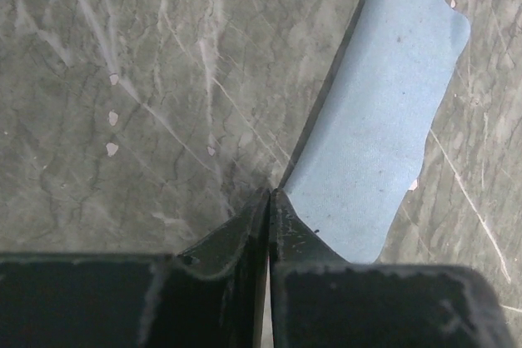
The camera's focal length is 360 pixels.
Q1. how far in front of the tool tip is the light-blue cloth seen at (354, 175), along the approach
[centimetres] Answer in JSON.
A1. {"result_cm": 1.8}

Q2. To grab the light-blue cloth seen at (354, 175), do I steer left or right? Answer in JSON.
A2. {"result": "right"}

